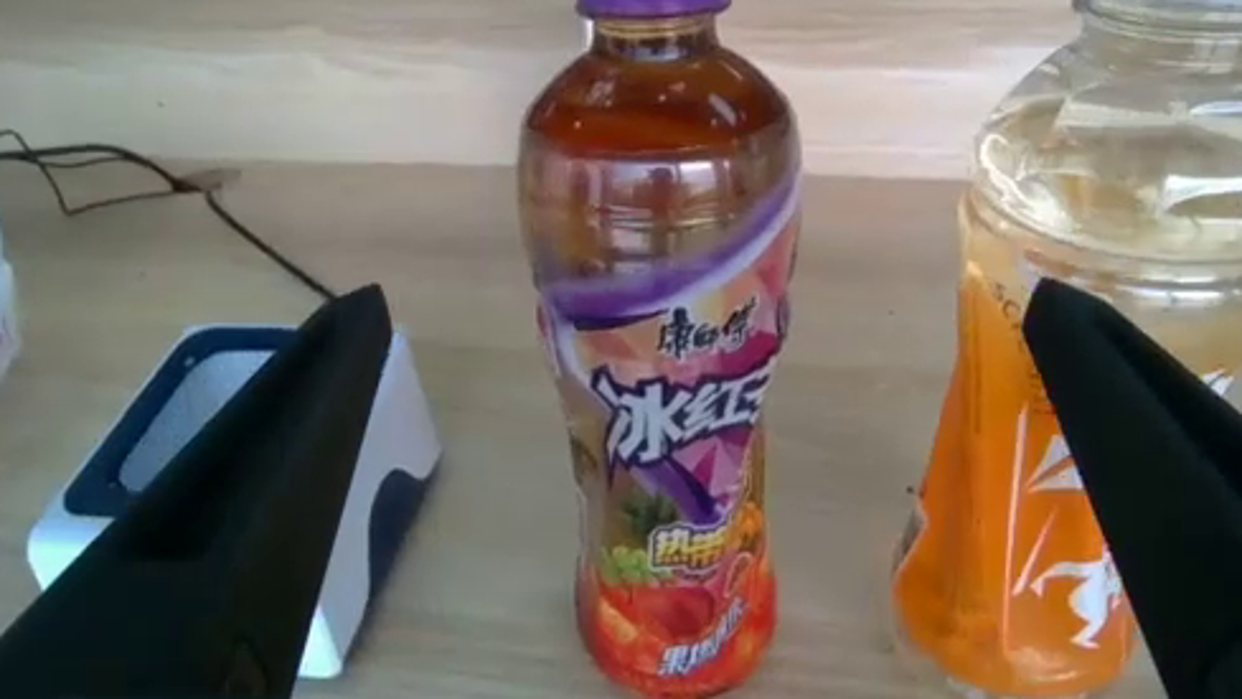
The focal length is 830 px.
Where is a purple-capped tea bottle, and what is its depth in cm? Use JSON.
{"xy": [661, 318], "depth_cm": 16.5}
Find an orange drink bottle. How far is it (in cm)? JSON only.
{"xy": [1001, 496], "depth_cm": 20.2}
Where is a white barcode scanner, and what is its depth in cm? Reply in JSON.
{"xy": [394, 441], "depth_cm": 29.5}
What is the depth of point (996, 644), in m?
0.221
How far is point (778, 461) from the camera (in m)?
0.332
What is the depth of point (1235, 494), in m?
0.084
